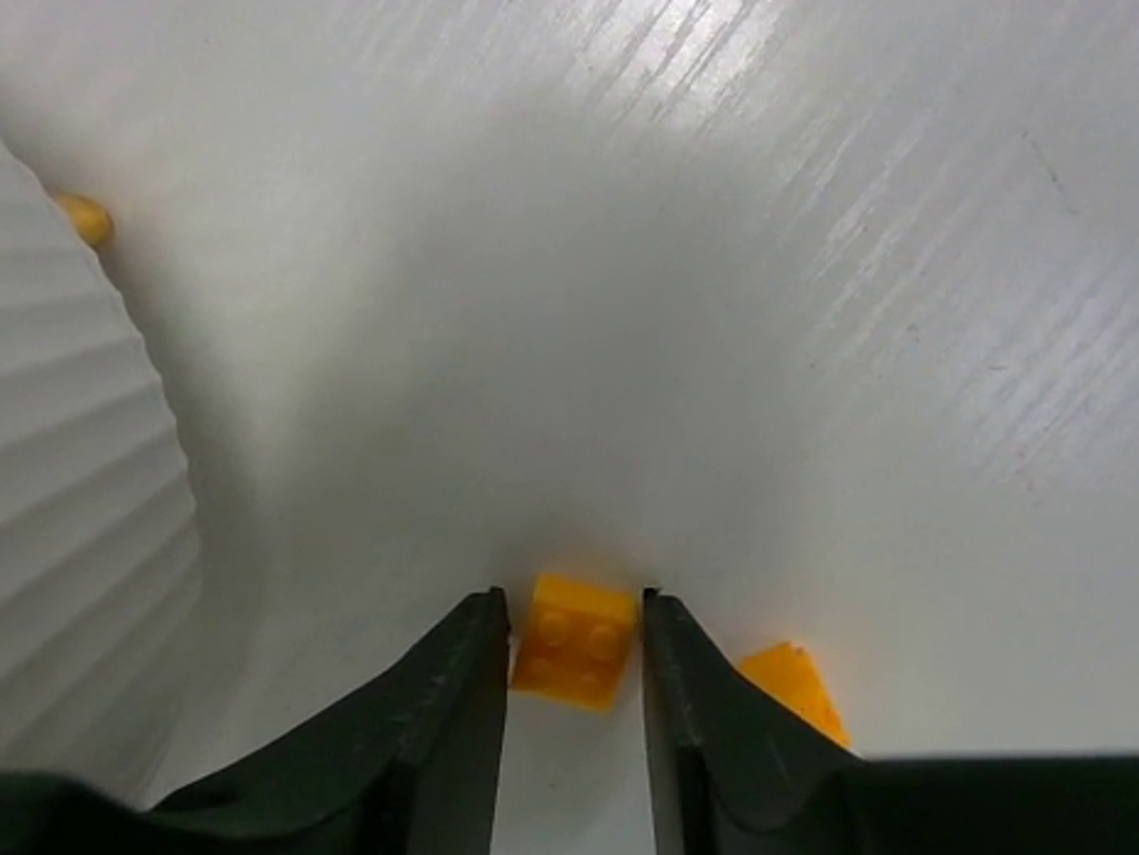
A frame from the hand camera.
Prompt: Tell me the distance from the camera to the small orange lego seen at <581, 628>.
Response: It's roughly 14.5 cm from the lens.

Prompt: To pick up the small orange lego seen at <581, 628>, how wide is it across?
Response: 1.6 cm

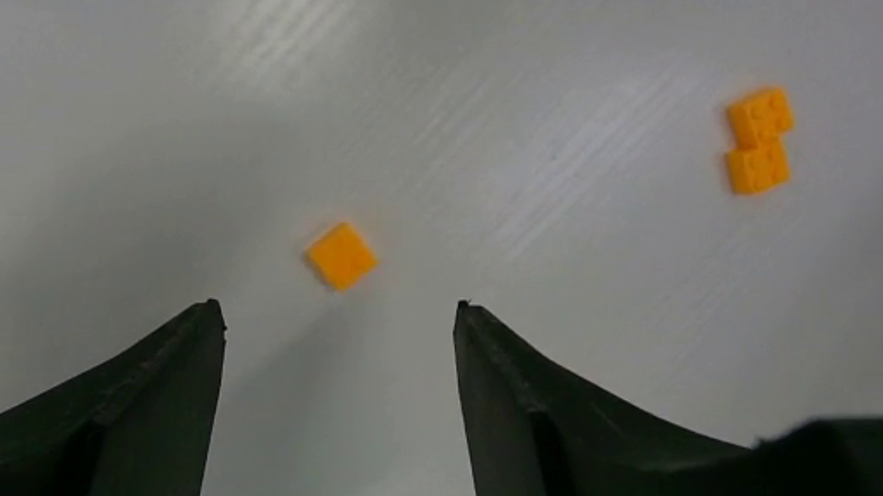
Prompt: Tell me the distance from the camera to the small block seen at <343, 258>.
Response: It's roughly 21.4 cm from the lens.

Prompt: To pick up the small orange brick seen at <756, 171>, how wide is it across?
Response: 2.0 cm

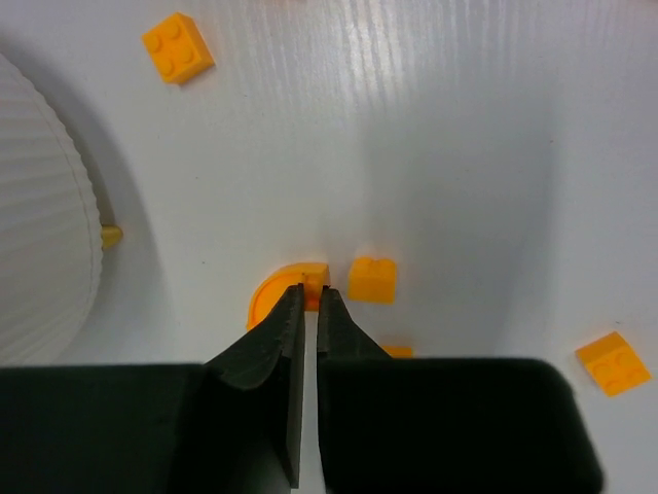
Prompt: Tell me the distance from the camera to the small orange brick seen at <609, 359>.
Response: It's roughly 13.7 cm from the lens.

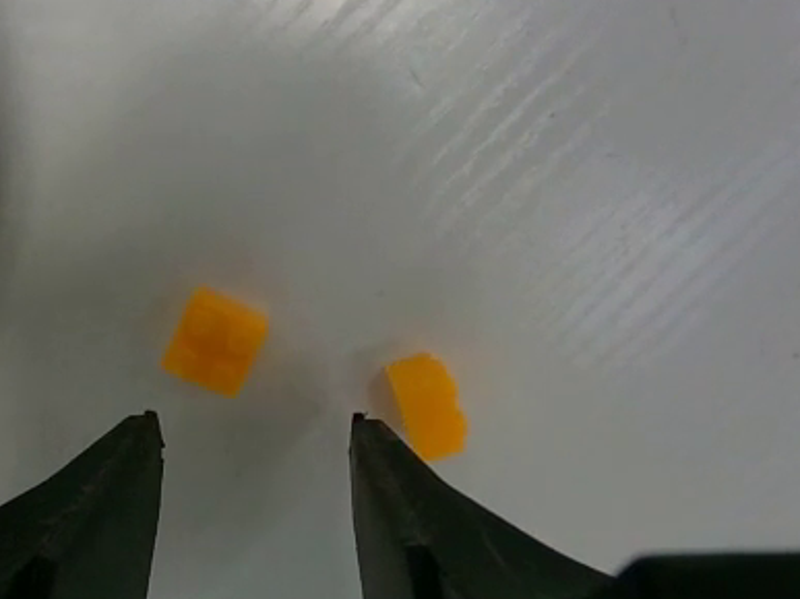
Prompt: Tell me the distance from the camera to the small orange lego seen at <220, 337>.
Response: It's roughly 15.9 cm from the lens.

